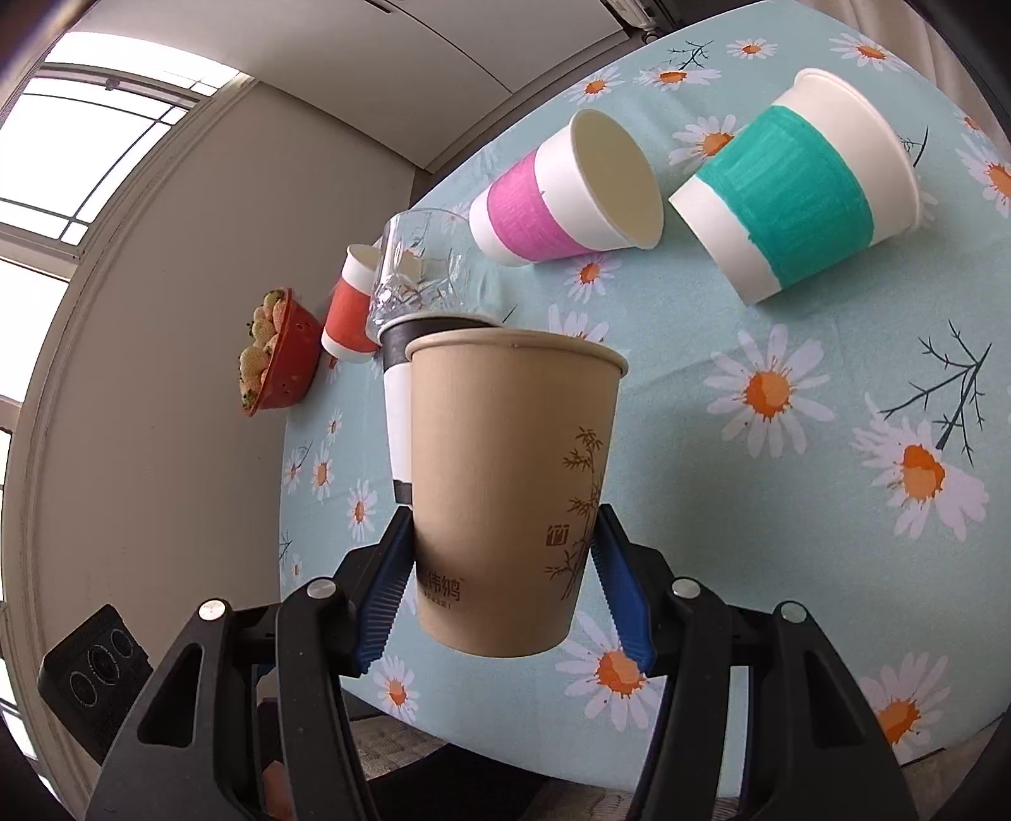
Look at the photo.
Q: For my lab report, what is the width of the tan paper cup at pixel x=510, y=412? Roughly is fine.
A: approx. 2 inches
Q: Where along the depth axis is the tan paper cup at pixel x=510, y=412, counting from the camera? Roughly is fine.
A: approx. 3 inches
